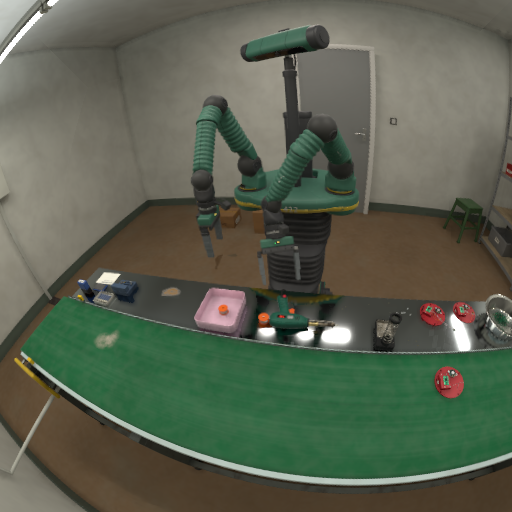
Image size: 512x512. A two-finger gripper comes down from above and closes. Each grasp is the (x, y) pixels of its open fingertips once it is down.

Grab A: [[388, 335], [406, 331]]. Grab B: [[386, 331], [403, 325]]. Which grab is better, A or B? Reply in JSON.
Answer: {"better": "B", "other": "slips"}

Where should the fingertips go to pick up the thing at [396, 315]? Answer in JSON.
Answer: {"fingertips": [[384, 320], [401, 328]]}

